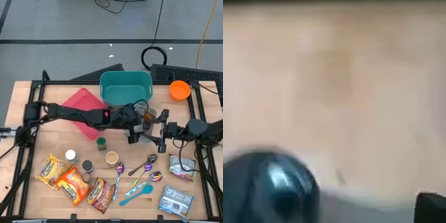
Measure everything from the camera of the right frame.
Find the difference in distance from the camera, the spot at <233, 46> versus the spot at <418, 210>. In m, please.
0.23 metres
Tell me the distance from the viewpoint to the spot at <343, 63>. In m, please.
0.33 metres
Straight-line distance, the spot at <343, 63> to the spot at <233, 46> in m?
0.09 metres
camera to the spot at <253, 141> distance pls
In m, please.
0.28 metres
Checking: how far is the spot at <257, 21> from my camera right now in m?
0.36 metres
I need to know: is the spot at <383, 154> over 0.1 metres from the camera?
yes
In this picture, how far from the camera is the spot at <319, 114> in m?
0.30 metres
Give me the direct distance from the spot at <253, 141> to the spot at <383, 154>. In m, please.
0.09 metres
